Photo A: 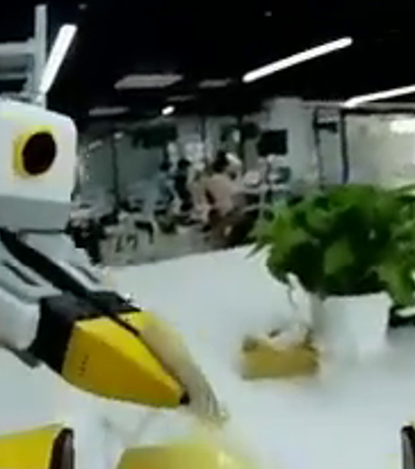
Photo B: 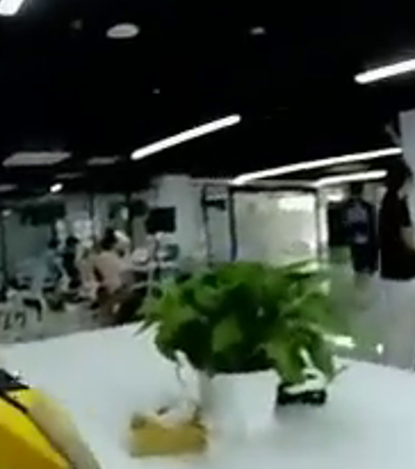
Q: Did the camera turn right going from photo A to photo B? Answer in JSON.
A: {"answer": "yes"}
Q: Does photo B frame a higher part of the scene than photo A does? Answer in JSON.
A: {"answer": "yes"}
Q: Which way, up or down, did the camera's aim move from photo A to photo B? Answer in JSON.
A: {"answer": "up"}
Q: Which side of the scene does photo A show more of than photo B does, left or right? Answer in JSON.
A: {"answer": "left"}
